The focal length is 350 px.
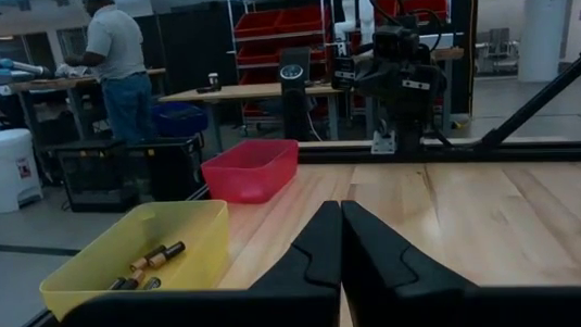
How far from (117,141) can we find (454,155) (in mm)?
2577

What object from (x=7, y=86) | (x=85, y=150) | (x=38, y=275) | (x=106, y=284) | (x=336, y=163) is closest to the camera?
(x=106, y=284)

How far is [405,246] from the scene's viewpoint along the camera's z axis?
7.3 centimetres

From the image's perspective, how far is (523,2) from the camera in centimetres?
413.1

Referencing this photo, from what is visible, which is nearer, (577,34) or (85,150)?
(85,150)

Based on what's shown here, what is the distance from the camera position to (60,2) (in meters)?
4.827

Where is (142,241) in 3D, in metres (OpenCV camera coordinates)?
(-0.195, 0.103, 0.478)

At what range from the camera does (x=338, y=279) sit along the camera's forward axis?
62 mm

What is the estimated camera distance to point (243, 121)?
4.440m

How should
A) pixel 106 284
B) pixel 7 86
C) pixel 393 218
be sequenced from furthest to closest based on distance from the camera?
pixel 7 86 → pixel 393 218 → pixel 106 284

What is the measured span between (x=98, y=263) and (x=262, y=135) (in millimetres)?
3944

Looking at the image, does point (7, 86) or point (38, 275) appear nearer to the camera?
point (38, 275)

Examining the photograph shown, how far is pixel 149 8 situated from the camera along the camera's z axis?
4922mm

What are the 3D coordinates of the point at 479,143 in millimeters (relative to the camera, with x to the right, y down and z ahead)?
(384, -40, 690)

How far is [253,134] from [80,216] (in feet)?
7.139

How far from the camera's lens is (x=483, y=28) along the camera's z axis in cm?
437.1

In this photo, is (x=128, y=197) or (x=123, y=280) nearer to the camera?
(x=123, y=280)

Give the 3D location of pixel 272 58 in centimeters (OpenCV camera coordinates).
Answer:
(-20.7, -120.7, 402.5)

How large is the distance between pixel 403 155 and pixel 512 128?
0.213m

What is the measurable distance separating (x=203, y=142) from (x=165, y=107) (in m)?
0.516

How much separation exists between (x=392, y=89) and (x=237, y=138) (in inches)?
152.53

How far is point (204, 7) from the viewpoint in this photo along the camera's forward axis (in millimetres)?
4339

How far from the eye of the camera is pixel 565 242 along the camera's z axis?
0.403 m
